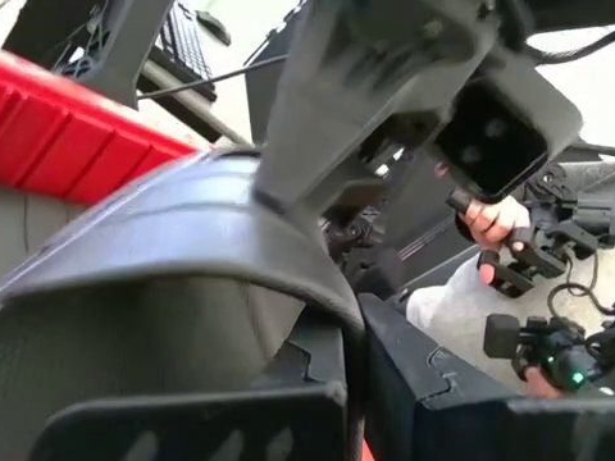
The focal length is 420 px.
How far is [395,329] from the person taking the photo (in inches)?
3.20

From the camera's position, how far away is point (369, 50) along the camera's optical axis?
120 mm

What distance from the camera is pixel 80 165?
30.8cm

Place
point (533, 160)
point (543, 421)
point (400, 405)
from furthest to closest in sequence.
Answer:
1. point (533, 160)
2. point (400, 405)
3. point (543, 421)

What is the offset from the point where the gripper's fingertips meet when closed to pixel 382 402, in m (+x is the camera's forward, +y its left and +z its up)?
(-0.030, -0.003, -0.013)

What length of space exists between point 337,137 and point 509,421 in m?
0.093

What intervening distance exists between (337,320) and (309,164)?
0.051m

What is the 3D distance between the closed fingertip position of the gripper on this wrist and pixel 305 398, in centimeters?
7.5

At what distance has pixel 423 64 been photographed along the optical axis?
0.122 meters

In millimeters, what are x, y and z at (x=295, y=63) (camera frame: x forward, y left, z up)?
(117, 3, 47)

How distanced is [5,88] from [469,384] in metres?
0.295

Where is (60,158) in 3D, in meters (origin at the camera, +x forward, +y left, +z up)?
(0.295, 0.175, 0.051)

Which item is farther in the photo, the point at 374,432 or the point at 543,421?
the point at 374,432

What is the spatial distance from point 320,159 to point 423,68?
41 mm

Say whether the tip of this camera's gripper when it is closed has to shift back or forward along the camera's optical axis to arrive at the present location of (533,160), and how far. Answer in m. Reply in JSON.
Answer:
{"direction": "forward", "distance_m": 0.045}

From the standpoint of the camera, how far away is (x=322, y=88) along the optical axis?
118 mm

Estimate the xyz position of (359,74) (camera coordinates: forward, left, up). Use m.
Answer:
(0.120, -0.015, 0.045)

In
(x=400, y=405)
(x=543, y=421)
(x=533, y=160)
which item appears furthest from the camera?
(x=533, y=160)

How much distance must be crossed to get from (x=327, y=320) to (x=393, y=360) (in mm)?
19

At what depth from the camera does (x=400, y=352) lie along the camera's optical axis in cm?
7.1

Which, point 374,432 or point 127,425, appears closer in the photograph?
point 127,425

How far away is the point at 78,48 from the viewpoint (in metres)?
0.369

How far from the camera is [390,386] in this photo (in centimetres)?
7.4

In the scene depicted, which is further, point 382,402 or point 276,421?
point 382,402

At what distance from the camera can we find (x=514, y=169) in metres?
0.158

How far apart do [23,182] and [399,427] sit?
32.0 cm
